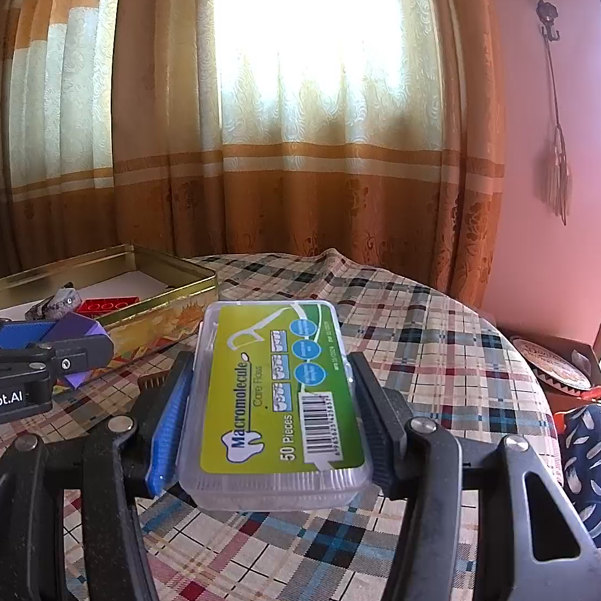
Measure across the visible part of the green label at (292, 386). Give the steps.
True size: about 4.2 cm
Edge pixels: (207, 390), (348, 385)
Size in the image = sqrt((348 - 207)^2 + (390 - 385)^2) = 141 px
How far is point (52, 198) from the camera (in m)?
1.057
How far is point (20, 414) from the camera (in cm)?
8.7
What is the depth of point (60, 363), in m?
0.131
